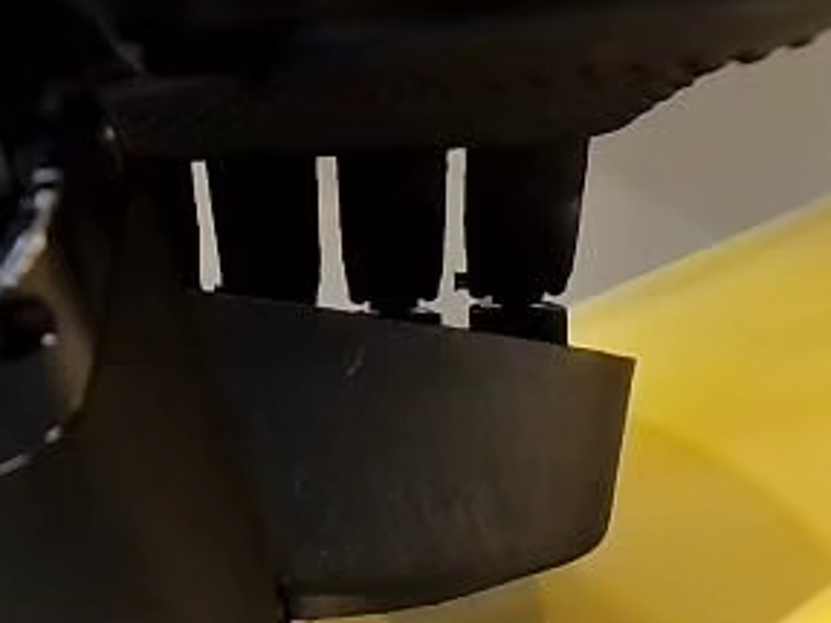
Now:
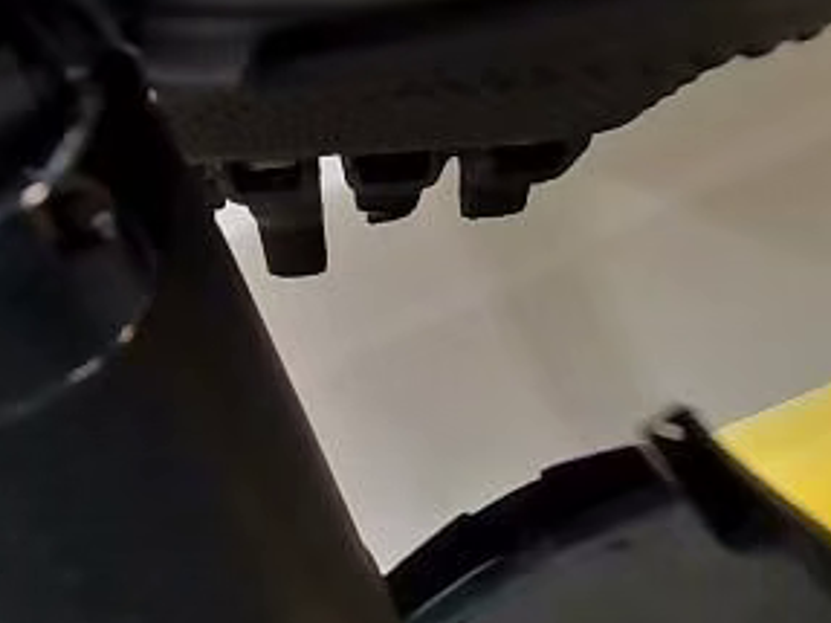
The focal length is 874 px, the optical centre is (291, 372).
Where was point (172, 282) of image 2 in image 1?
on the gripper
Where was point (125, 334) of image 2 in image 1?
on the gripper
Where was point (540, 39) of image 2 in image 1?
on the gripper
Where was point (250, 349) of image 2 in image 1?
on the gripper
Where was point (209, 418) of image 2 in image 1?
on the gripper
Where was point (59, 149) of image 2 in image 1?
on the gripper
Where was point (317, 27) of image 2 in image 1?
on the gripper
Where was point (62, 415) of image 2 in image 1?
on the gripper
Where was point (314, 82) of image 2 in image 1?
on the gripper
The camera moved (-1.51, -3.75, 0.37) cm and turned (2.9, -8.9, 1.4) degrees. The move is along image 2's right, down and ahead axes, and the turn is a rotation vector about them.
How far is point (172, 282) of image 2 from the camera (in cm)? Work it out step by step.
Same point in image 1: it moves with the camera, so can't triangulate
Depth: about 5.7 cm
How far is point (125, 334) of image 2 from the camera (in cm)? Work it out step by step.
Same point in image 1: it moves with the camera, so can't triangulate
Depth: about 5.5 cm
